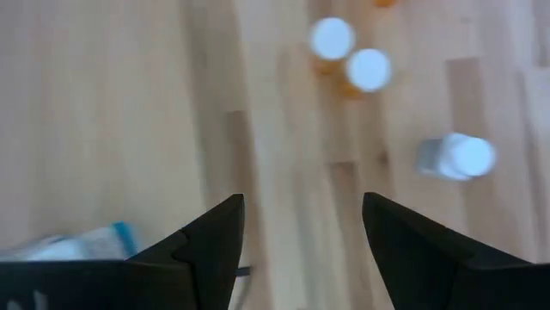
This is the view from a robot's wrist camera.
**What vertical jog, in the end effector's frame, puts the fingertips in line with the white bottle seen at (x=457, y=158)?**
4.0 centimetres down

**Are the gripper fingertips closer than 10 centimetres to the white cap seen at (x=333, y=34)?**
No

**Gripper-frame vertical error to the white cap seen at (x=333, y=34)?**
7.9 centimetres up

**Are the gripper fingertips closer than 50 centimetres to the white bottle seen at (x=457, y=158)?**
Yes

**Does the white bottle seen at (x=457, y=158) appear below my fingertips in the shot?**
No

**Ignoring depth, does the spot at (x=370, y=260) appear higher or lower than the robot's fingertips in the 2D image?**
Lower

